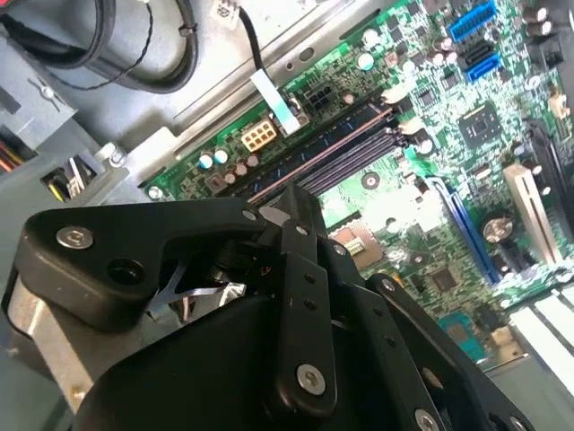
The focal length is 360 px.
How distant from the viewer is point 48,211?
0.236 ft

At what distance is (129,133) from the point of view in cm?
22.3

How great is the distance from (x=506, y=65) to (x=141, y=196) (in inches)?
9.33

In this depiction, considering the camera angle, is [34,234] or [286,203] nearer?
[34,234]

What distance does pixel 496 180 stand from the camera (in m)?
0.230

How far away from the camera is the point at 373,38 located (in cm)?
18.6

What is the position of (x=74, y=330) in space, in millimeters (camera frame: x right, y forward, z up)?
(-38, 64, -21)

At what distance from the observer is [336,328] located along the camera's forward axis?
8.9 cm

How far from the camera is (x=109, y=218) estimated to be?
80 millimetres

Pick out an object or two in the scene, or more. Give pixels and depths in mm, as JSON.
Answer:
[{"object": "ram", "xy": [337, 132], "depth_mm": 191}]

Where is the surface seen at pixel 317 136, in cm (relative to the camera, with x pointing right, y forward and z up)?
(1.8, 20.4, 4.5)

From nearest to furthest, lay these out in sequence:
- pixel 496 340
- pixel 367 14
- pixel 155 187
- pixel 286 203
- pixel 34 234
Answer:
pixel 34 234
pixel 286 203
pixel 367 14
pixel 155 187
pixel 496 340

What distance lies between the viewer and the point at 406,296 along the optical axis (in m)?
0.114

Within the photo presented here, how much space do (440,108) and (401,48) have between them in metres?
0.043

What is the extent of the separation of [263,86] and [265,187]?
2.07 inches

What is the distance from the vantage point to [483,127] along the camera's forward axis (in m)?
0.213

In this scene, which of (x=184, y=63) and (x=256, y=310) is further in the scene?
(x=184, y=63)

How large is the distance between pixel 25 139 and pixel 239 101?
0.361 ft
